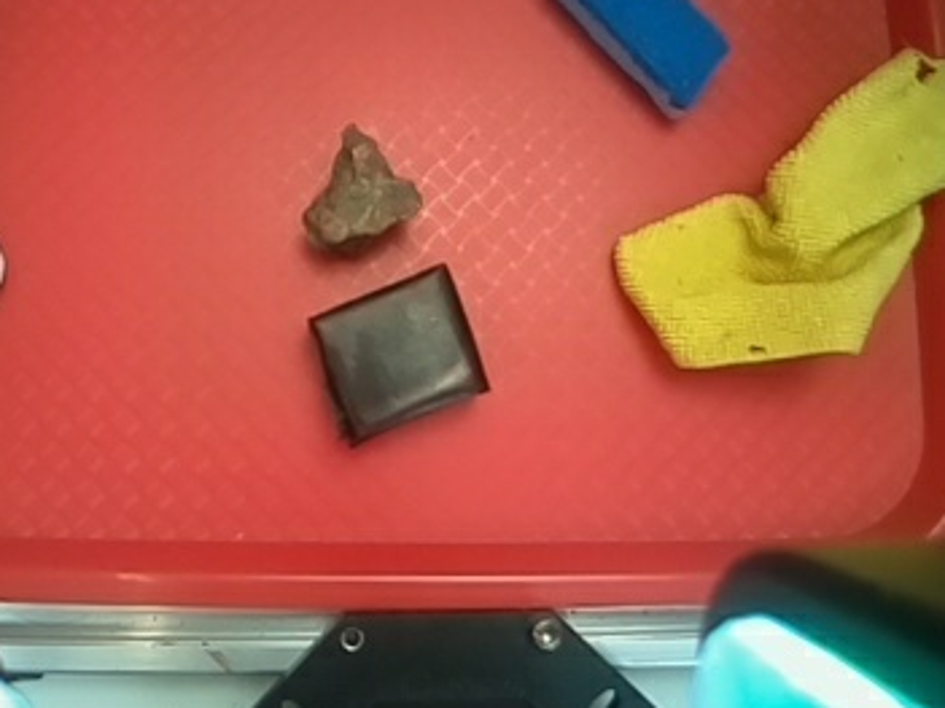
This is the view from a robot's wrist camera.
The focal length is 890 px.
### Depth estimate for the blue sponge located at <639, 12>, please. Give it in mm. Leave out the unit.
287

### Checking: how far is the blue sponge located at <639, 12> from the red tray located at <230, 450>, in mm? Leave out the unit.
195

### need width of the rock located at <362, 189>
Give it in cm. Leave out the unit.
2.7

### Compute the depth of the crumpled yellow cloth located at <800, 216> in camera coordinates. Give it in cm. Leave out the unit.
27.8

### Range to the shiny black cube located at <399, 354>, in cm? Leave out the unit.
27.3

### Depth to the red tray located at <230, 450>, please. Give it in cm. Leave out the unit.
28.5

